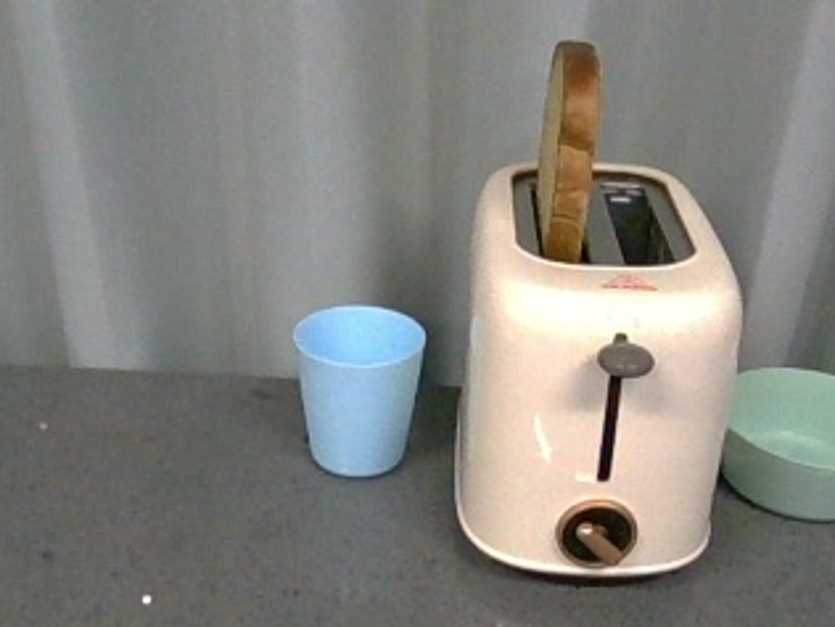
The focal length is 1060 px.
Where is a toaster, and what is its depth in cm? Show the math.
Location: (601, 374)
Edges: (465, 360), (734, 380)
Apparent size = √((734 - 465)² + (380 - 360)²) = 270 px
Physical size ≈ 13.0 cm
Distance = focal length · physical size / apparent size = 1060 · 13.0 / 270 = 51.0 cm
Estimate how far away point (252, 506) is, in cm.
62.4
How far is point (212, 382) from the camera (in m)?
0.757
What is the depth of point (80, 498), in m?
0.624
